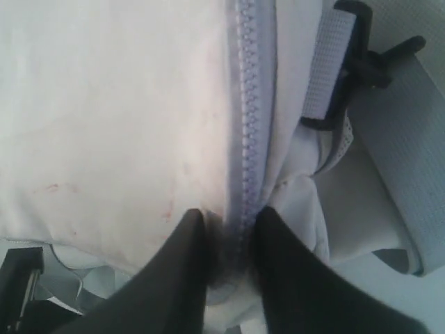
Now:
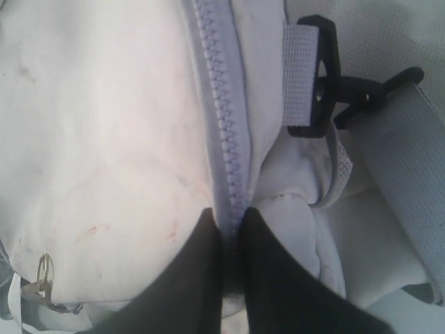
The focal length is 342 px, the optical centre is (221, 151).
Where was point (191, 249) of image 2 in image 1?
on the gripper
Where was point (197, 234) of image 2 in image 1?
on the gripper
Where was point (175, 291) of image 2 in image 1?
on the gripper
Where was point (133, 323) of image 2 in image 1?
on the gripper
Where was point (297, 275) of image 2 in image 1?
on the gripper
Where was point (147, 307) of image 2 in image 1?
on the gripper
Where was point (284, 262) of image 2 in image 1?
on the gripper
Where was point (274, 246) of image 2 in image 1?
on the gripper
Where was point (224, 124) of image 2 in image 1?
moved
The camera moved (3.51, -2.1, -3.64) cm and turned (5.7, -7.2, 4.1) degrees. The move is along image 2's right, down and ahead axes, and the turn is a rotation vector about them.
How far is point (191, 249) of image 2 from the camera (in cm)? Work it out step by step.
Match in image 1: it moves with the camera, so can't triangulate
Depth ≈ 9.0 cm
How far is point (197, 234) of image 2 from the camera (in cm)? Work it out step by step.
Match in image 1: it moves with the camera, so can't triangulate
Depth ≈ 9.8 cm
